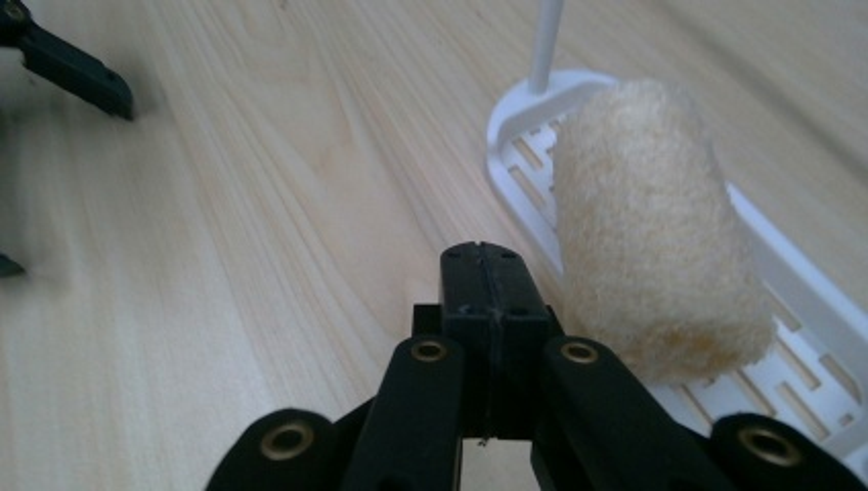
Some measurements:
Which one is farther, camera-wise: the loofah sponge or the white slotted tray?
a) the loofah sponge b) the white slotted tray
b)

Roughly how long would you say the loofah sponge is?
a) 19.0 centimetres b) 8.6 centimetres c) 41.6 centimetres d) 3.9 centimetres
b)

